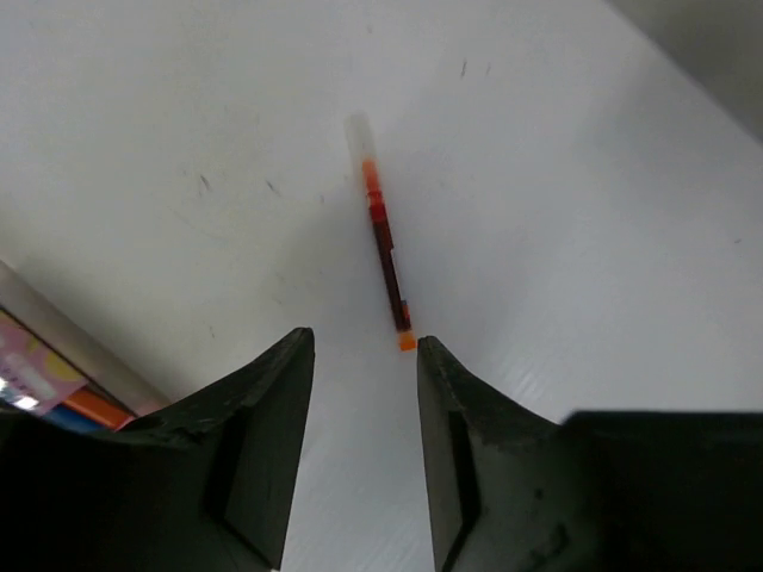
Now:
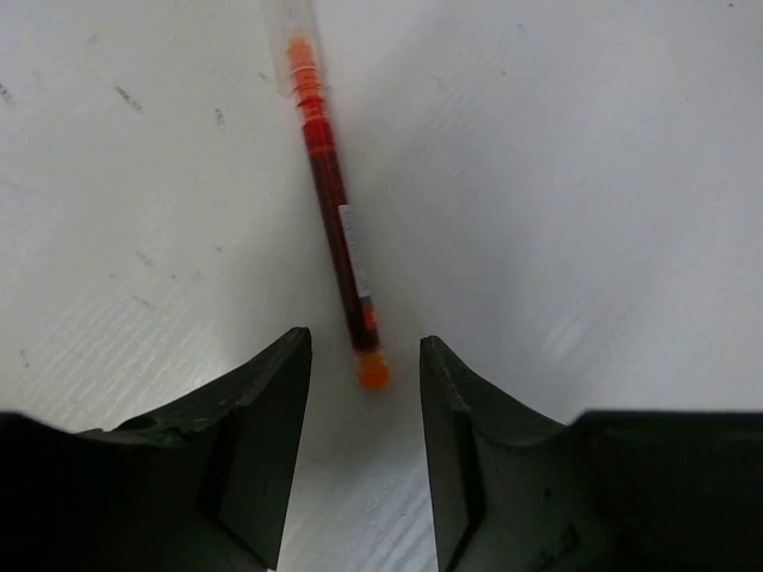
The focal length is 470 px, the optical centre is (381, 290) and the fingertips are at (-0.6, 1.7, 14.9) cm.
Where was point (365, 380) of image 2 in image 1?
[404, 347]
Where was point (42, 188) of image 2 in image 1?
[225, 237]
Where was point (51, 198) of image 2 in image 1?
[230, 242]
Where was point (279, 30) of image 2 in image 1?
[357, 155]
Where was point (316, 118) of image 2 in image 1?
[377, 202]
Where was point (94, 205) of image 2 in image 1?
[253, 246]
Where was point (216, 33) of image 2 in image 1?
[323, 155]
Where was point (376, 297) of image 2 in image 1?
[410, 300]
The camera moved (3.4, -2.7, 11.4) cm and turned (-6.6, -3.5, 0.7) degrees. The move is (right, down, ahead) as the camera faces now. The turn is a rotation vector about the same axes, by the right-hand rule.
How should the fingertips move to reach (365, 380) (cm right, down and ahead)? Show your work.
In image 1: (404, 347)
Lens distortion: small
Without the rotation = (404, 347) rotated by (6.6, 3.5, -0.7) degrees = (433, 292)
Parallax in y = 292 - 380 = -88 px
Pixels from centre = 292 - 290 = 2 px
Depth = (focal length * move down - pixels from centre * move ahead) / parallax = (470 * (-2.7) - 2 * 11.4) / (-88) = (-1269 - 22.8) / (-88) = -1291.8 / (-88) = 14.7 cm
Right of the camera = (x - centre x) * depth / focal length = (365 - 381) * 14.7 / 470 = -0.5 cm
Down from the camera = (y - centre y) * depth / focal length = (380 - 290) * 14.7 / 470 = 2.8 cm
From the fingertips = (right, down, depth) - fingertips = (-0.5, 2.8, 14.7) - (-0.6, 1.7, 14.9) = (0.1, 1.1, -0.2) cm
Between the fingers? yes
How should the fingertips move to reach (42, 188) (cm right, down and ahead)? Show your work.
In image 1: (225, 237)
Lens distortion: small
Without the rotation = (225, 237) rotated by (6.6, 3.5, -0.7) degrees = (253, 184)
Parallax in x = 253 - 42 = 211 px
Pixels from centre = 253 - 381 = -128 px
Depth = (focal length * move right - pixels from centre * move ahead) / parallax = (470 * 3.4 - (-128) * 11.4) / 211 = (1598 - (-1459.2)) / 211 = 3057.2 / 211 = 14.5 cm
Right of the camera: about -10.6 cm
Down from the camera: about -3.2 cm
From the fingertips = (right, down, depth) - fingertips = (-10.6, -3.2, 14.5) - (-0.6, 1.7, 14.9) = (-10.0, -4.9, -0.4) cm
Between the fingers? no
